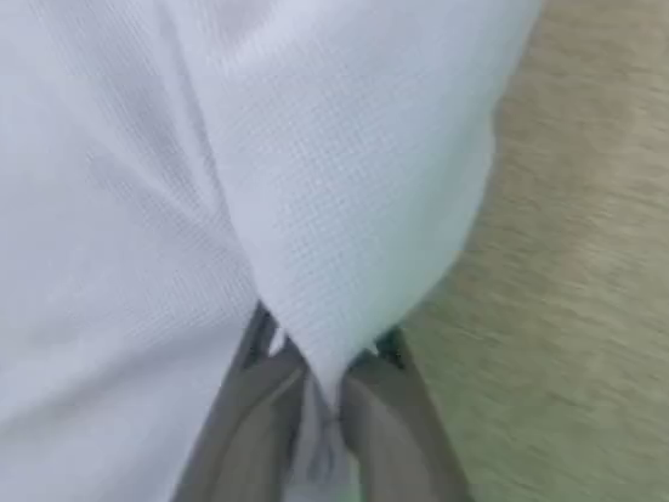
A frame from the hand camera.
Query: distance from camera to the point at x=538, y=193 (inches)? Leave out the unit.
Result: 5.2
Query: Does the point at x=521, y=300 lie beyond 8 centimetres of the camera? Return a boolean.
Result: true
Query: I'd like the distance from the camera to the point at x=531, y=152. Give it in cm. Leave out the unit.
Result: 13.3
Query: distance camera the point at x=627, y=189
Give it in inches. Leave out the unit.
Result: 5.1
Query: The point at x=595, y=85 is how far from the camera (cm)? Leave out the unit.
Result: 13.2
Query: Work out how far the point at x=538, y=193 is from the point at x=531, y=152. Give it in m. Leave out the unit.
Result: 0.010
